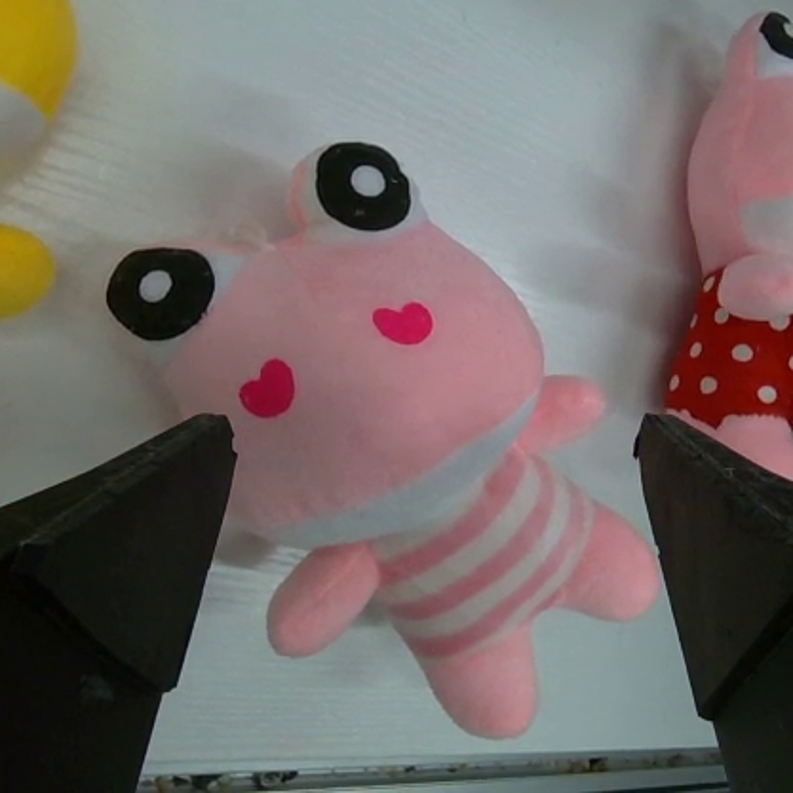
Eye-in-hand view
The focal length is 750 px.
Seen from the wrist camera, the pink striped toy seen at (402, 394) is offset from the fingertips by 0.01 meters left.
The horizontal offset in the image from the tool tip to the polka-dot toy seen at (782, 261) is 0.13 meters right.
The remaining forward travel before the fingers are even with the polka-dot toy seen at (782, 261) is 0.13 meters.
